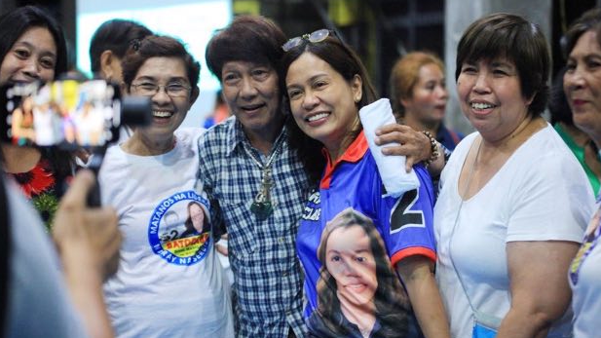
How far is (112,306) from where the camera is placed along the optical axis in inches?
103

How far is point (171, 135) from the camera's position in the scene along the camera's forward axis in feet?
9.09

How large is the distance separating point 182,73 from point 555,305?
4.97 feet

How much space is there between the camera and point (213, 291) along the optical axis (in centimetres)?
264

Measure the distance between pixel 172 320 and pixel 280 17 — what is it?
7.62 meters

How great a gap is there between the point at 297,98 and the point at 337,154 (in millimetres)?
227

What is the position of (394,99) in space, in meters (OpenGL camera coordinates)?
(0.60, 0.44, -4.88)

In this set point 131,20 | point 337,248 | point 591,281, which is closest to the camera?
point 591,281

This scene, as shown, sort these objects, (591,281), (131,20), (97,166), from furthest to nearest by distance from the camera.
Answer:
(131,20), (591,281), (97,166)

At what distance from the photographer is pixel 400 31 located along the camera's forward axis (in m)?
12.6

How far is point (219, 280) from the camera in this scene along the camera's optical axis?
270cm

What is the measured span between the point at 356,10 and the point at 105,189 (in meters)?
7.93

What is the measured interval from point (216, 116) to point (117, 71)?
3540mm

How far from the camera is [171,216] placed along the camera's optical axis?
2.62 m

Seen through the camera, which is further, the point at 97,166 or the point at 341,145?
the point at 341,145

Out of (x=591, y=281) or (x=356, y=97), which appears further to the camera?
(x=356, y=97)

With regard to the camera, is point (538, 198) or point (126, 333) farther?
point (126, 333)

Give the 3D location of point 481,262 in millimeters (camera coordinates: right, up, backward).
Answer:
(491, -253, -2090)

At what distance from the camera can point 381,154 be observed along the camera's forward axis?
2268 mm

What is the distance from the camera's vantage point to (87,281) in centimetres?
118

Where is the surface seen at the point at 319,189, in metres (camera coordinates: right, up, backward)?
(0.06, -0.07, -2.54)

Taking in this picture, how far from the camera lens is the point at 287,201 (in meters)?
2.63

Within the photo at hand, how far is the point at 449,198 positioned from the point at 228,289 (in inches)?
35.8
